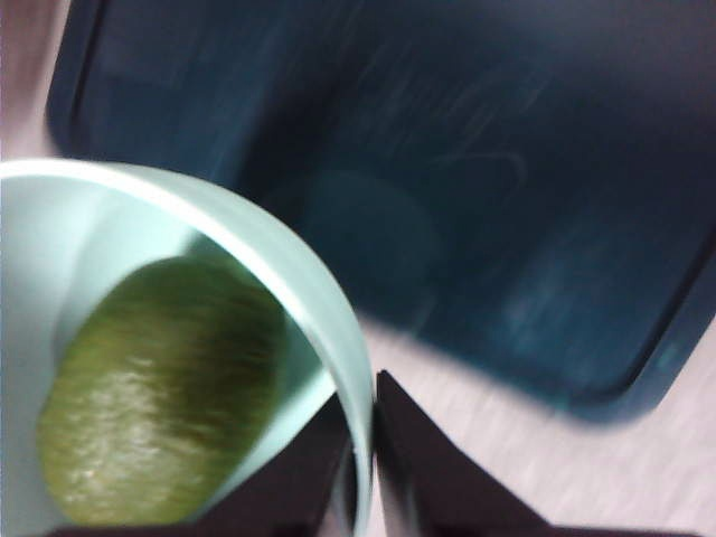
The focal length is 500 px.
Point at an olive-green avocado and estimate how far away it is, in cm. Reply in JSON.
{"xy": [158, 386], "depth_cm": 12.3}
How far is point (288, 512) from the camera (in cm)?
6.9
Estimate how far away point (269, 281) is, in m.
0.095
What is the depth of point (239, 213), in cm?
11.2
